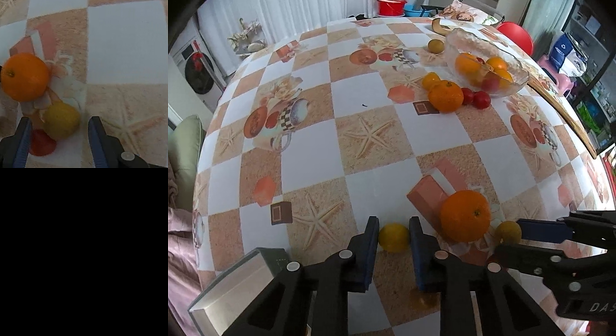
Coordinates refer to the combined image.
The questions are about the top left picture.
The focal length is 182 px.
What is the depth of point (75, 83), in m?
0.14
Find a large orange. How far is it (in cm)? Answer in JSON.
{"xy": [24, 80], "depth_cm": 13.1}
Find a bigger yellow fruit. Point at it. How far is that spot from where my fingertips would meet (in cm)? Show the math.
Where the fingertips would meet: pixel (60, 126), depth ≈ 12.9 cm
Bigger yellow fruit: pixel (62, 120), depth ≈ 11.3 cm
Forward = object depth − fingertip depth = 11.3 − 12.9 = -1.6 cm
Right of the fingertips ≈ 0.1 cm
Down from the fingertips ≈ -0.9 cm
Straight-line distance = √(forward² + right² + down²) = √((-1.6)² + 0.1² + (-0.9)²) = 1.8 cm
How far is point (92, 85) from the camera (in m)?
0.13
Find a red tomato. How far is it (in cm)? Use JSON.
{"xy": [41, 142], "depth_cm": 12.9}
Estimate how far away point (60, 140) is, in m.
0.14
